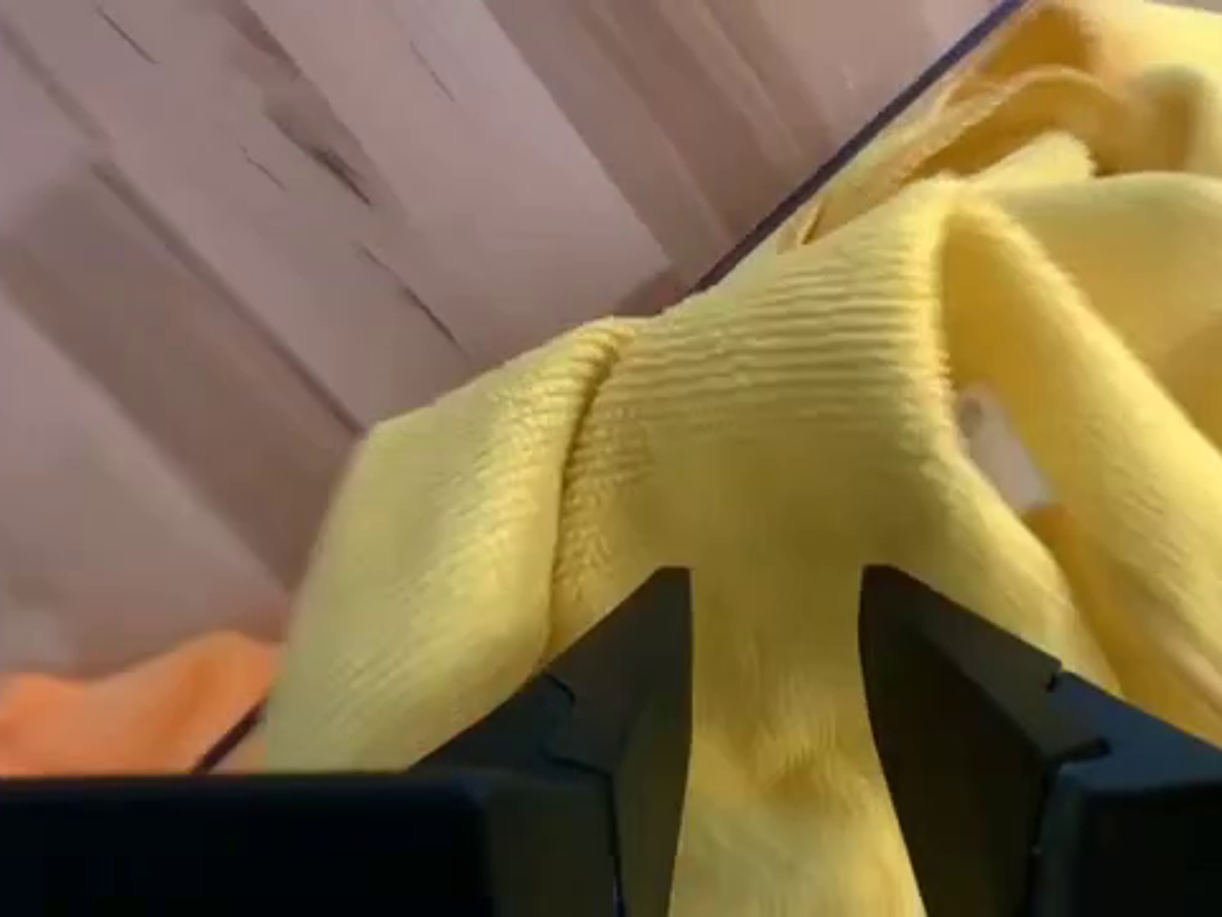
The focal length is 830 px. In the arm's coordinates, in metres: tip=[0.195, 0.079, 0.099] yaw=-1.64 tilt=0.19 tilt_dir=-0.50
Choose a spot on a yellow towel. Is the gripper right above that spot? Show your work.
Yellow towel: at (777, 602)
Where the gripper would land: (787, 597)
Gap right in the image ≈ -0.001 m
Gap up in the image ≈ -0.001 m
Image right, in the arm's axes = (cos(yaw), sin(yaw)) = (cos(-1.64), sin(-1.64)) = (-0.069, -0.998)
Image up, in the arm's axes = (-sin(yaw), cos(yaw)) = (0.998, -0.069)
Move = gap right × image right + gap up × image up = -0.001 × (-0.069, -0.998) + (-0.001) × (0.998, -0.069) = (-0.001, 0.001) m
Goal = tip + move = (0.195, 0.079) + (-0.001, 0.001) = (0.194, 0.080) m
Distance to move = √((-0.001)² + 0.001²) = 0.001 m
Lined up (within 0.02 m)? 0.001 < 0.02, so yes
